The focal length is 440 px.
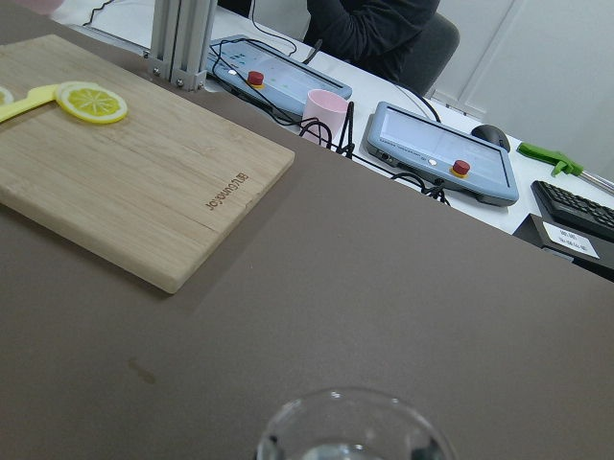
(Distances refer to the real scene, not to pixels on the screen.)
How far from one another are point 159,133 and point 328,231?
19.5 cm

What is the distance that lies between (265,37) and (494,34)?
1.459 metres

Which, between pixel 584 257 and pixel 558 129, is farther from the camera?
pixel 558 129

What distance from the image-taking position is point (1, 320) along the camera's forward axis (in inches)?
10.68

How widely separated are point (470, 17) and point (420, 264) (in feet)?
6.740

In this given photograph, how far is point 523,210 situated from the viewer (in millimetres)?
841

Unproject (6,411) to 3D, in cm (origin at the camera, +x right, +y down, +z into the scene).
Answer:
(-16.1, 9.8, 23.5)

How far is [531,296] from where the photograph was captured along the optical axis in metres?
0.467

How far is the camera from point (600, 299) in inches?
19.82

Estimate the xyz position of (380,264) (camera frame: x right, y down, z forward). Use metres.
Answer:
(0.069, 0.035, 0.426)

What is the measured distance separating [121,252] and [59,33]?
1.363 ft

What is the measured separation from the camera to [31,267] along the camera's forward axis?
0.305 meters

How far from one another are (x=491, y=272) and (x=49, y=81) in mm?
501

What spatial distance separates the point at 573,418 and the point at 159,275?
0.345 metres

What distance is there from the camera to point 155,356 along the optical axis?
28.5cm

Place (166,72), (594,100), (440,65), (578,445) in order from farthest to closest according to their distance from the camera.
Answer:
(594,100)
(440,65)
(166,72)
(578,445)

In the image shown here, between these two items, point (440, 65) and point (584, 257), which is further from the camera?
point (440, 65)

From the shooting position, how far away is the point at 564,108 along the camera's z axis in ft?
7.188

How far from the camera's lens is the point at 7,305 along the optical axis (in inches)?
11.02

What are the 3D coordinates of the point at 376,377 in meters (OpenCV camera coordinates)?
(0.051, 0.110, 0.328)

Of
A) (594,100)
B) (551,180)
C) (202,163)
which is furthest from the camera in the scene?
(594,100)

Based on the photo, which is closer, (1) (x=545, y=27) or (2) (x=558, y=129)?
(1) (x=545, y=27)

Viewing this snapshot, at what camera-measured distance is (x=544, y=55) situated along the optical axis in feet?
6.865
